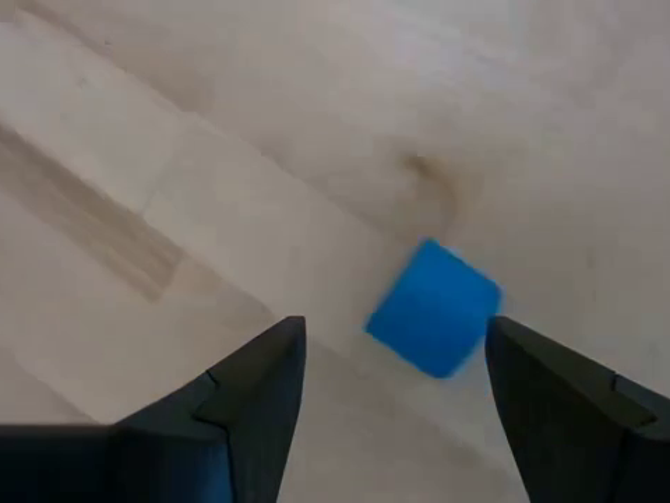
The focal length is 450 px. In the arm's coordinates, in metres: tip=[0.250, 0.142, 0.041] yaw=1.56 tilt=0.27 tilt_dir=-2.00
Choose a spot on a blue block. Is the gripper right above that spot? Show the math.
Blue block: at (438, 306)
Going straight down, the gripper lands at: (411, 291)
Error right in the image ≈ 0.008 m
Error up in the image ≈ -0.004 m
Image right, in the arm's axes = (cos(yaw), sin(yaw)) = (cos(1.56), sin(1.56)) = (0.011, 1.000)
Image up, in the arm's axes = (-sin(yaw), cos(yaw)) = (-1.000, 0.011)
Move = error right × image right + error up × image up = 0.008 × (0.011, 1.000) + (-0.004) × (-1.000, 0.011) = (0.004, 0.008) m
New position = tip + move = (0.250, 0.142) + (0.004, 0.008) = (0.254, 0.150) m
Length of the move = √(0.004² + 0.008²) = 0.009 m
Lined up (within 0.02 m)? 0.009 < 0.02, so yes
